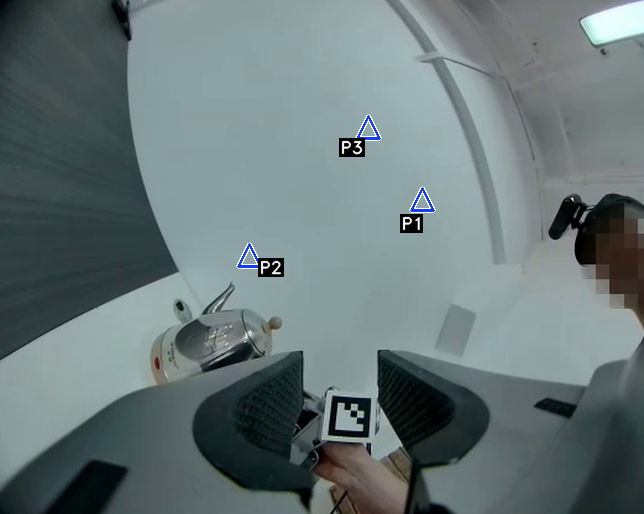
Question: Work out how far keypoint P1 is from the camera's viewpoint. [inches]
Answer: approx. 26.1 inches

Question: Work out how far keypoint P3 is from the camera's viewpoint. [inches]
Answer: approx. 22.7 inches

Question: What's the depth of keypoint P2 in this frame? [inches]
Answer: approx. 20.3 inches

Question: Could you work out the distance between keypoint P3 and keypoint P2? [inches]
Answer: approx. 23.2 inches

